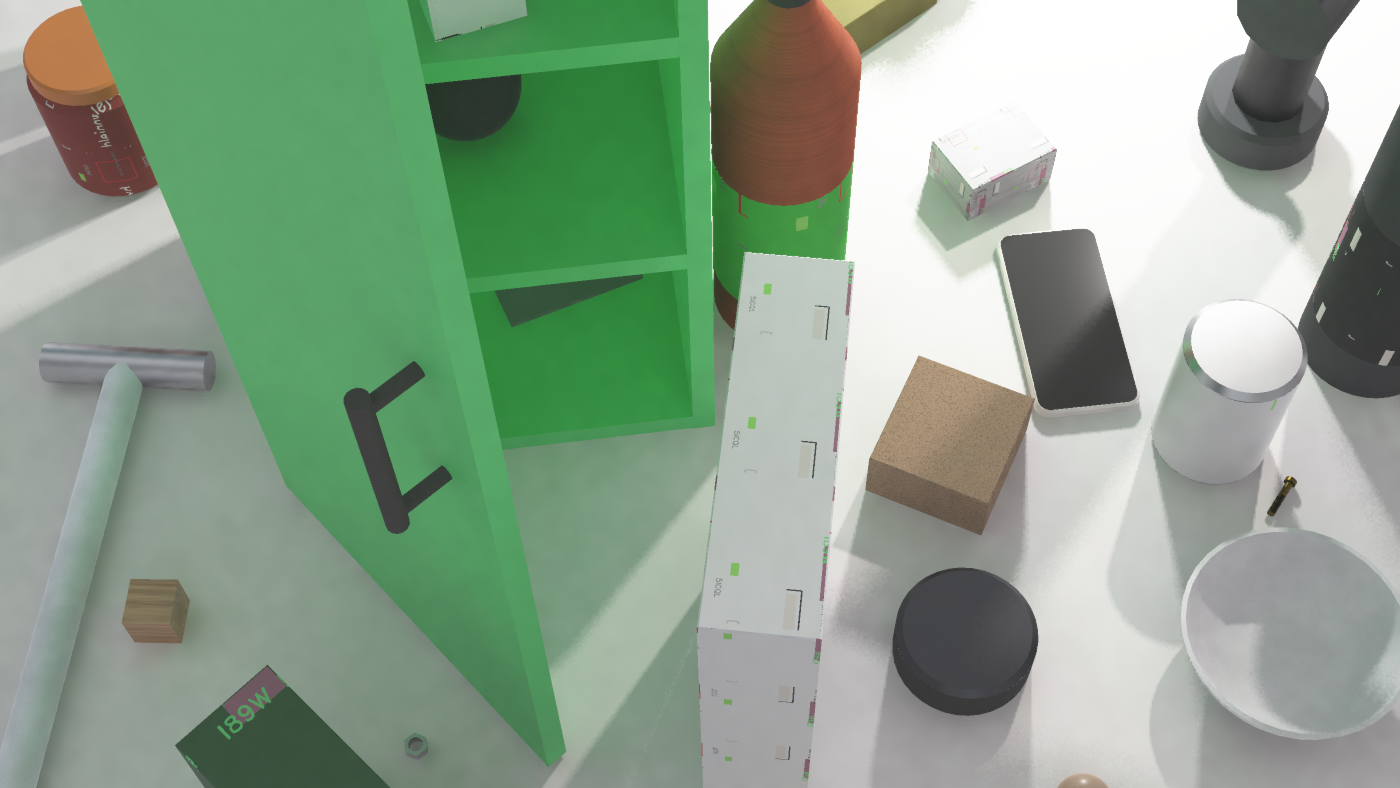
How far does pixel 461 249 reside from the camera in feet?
3.524

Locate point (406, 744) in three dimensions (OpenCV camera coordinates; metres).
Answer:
(-0.174, 0.208, 1.119)

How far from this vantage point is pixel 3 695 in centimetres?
114.6

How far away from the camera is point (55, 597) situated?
45.35 inches

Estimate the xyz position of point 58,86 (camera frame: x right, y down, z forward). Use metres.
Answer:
(-0.425, -0.204, 1.249)

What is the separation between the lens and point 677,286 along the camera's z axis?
4.033 ft

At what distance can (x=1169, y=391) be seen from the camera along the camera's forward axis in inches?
46.21

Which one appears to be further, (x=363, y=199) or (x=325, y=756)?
(x=325, y=756)

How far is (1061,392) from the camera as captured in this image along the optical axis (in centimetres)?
123.7

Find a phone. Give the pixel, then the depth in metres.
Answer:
(1067,323), 1.265 metres

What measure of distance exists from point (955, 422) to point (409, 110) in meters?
0.641

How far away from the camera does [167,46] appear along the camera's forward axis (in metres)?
0.766

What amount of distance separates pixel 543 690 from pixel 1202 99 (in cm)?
66.1

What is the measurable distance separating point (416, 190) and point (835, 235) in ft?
1.897

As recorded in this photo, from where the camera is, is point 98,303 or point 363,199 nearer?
point 363,199

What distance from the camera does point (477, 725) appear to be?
1132 millimetres

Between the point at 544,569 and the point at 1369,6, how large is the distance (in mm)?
760

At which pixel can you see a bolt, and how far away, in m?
[1282, 495], 1.197 m

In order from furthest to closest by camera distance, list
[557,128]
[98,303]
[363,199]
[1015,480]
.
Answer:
[98,303] > [1015,480] > [557,128] > [363,199]
